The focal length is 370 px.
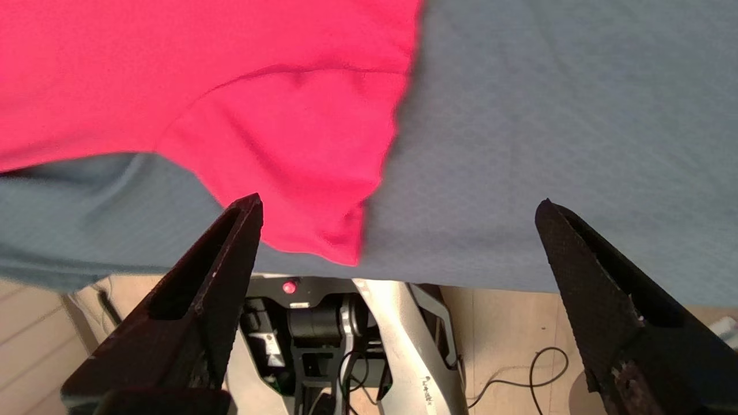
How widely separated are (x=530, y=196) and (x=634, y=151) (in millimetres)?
61

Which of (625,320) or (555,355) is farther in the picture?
(555,355)

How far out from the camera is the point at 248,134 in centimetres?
24.6

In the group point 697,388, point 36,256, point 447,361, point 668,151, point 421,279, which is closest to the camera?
point 697,388

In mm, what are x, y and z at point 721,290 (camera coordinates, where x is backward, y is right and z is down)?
(-232, 224, 51)

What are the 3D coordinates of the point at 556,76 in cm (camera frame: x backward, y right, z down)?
(-19.9, 10.2, -7.2)

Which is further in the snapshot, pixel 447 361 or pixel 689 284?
pixel 447 361

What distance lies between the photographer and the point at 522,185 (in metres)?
0.234

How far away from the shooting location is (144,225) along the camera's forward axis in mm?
332

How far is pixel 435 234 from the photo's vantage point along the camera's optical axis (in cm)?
26.9

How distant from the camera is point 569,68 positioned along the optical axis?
0.196 metres

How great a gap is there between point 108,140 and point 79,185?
7.5cm

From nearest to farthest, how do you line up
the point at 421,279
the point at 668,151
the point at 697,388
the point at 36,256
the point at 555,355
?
the point at 697,388 → the point at 668,151 → the point at 421,279 → the point at 36,256 → the point at 555,355

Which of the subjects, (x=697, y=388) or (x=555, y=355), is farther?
(x=555, y=355)

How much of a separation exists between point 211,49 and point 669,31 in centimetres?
25.1

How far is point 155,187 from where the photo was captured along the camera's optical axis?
0.305 meters

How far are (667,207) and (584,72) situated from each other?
0.099 meters

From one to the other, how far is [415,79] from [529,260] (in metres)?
0.147

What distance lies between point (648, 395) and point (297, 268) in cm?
28.8

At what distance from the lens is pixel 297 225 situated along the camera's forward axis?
0.850ft

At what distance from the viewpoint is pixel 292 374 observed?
0.888 meters

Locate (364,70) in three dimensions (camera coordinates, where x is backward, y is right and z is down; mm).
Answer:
(-213, -3, -80)

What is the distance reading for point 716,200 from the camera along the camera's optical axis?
0.209 m
